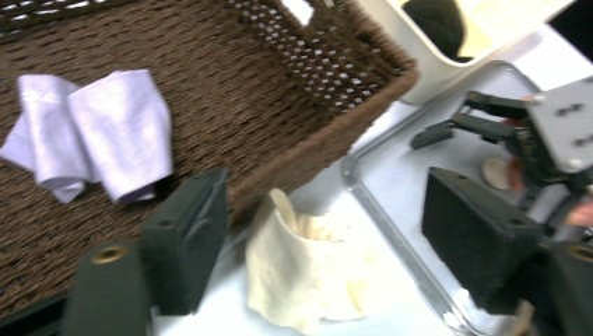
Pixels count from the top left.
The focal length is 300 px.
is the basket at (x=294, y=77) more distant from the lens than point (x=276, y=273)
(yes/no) yes
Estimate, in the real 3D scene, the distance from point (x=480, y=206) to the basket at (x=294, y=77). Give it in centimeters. around 24.9 centimeters
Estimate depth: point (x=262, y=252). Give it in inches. around 8.5 inches
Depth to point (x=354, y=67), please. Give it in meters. around 0.221 meters
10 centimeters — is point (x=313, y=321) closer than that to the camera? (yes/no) no
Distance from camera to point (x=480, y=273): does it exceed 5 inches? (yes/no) no
